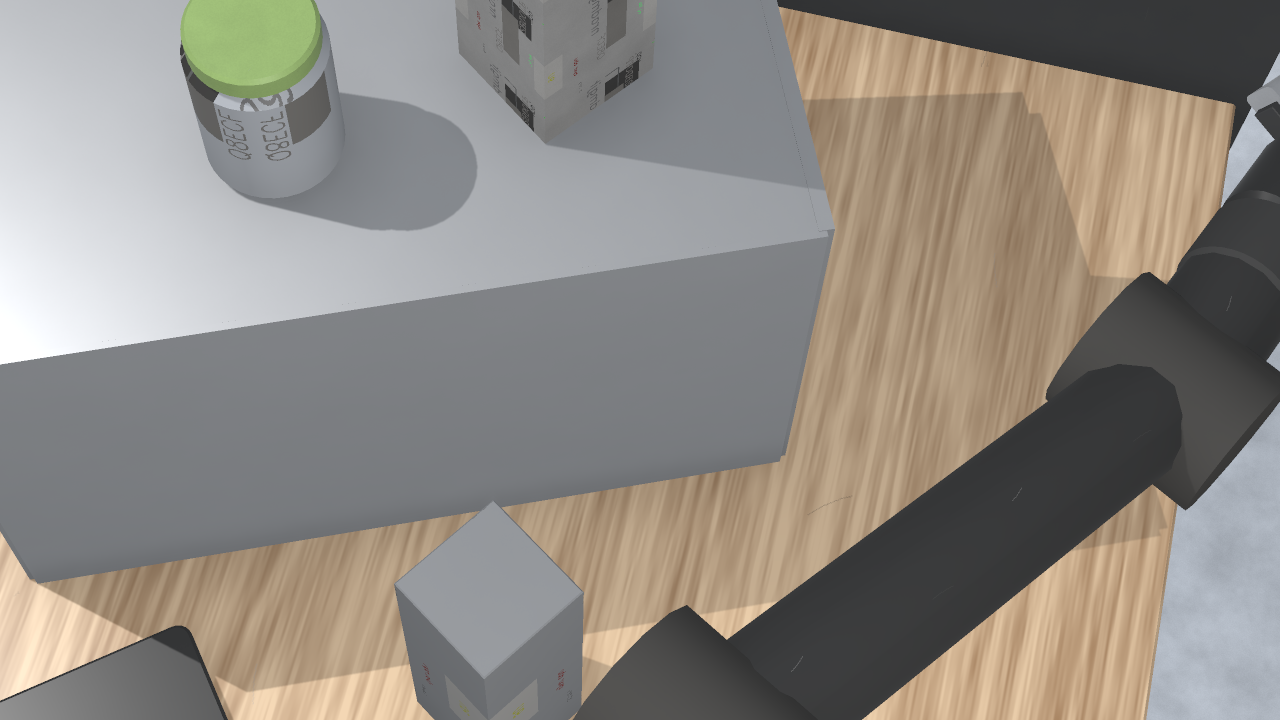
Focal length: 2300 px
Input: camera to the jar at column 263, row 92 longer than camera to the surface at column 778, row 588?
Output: No
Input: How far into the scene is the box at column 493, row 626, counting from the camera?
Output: ~115 centimetres
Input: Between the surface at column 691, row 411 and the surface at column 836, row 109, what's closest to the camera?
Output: The surface at column 691, row 411
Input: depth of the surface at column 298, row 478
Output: ~130 centimetres
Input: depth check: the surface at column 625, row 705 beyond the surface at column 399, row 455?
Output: No
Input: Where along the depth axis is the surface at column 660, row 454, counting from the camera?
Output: ~137 centimetres
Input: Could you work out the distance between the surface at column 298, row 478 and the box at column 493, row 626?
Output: ~20 centimetres
